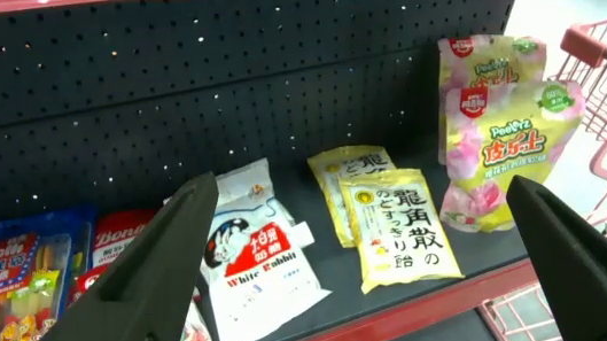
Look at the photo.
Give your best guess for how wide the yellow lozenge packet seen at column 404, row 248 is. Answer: 4.8 inches
